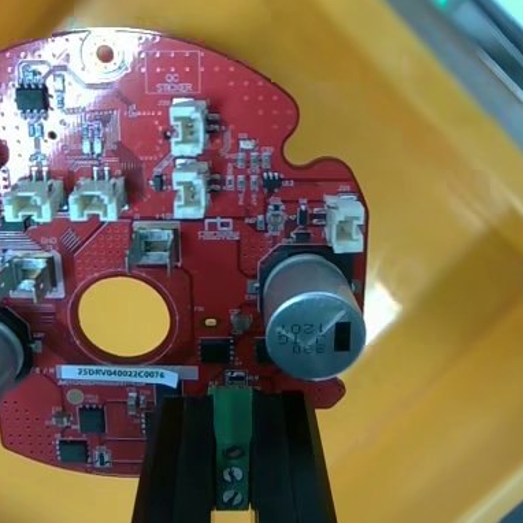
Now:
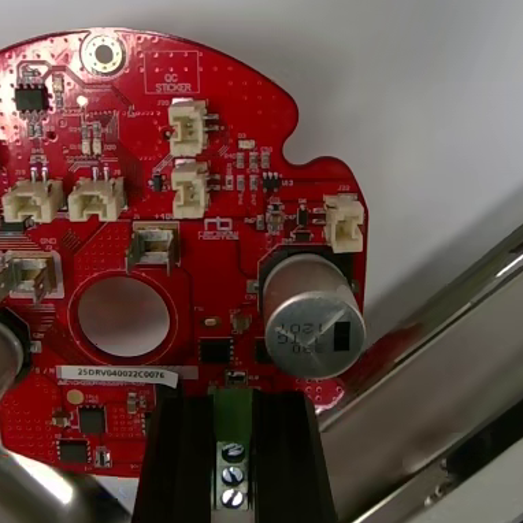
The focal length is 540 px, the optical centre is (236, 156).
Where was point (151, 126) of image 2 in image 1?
moved
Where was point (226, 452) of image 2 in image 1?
moved
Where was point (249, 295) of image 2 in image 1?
moved
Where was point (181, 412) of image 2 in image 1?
on the gripper
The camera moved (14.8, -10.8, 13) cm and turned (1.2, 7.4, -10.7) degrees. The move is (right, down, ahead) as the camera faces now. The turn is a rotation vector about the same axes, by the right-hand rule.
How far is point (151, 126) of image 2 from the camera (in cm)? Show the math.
In image 1: it moved, so can't triangulate
Depth: about 9.5 cm
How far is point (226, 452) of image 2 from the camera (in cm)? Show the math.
In image 1: it moved, so can't triangulate
Depth: about 9.8 cm
